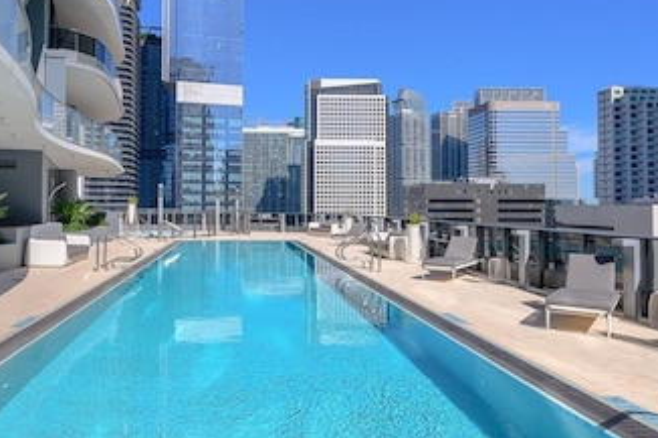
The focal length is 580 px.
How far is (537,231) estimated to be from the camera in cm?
942

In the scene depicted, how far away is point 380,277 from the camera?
1157 cm

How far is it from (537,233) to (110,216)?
61.4ft

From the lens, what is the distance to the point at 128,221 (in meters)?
24.9

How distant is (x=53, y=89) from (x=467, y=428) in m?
14.9

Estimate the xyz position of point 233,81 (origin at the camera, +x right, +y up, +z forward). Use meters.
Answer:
(-12.52, 17.59, 72.52)

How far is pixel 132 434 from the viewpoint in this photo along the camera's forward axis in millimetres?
4045

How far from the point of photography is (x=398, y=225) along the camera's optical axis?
17931mm

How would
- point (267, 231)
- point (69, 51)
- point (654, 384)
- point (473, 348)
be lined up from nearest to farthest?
point (654, 384) → point (473, 348) → point (69, 51) → point (267, 231)

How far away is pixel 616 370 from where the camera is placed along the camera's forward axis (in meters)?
5.15

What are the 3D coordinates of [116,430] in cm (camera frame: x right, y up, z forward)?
(-155, -152, 410)

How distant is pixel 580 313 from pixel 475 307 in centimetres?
147

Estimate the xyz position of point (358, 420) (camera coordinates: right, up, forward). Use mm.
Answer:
(187, -1515, 4553)

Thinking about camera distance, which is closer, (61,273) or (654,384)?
(654,384)

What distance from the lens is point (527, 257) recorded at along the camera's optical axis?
9857 mm

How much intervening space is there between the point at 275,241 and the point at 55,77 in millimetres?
10460

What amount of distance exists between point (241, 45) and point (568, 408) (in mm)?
75166

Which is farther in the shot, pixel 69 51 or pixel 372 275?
pixel 69 51

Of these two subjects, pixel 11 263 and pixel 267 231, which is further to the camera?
pixel 267 231

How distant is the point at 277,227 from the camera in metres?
28.1

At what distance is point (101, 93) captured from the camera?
20579 millimetres

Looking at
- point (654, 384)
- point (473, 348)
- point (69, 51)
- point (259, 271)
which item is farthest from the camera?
point (69, 51)

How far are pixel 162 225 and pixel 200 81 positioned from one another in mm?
50383
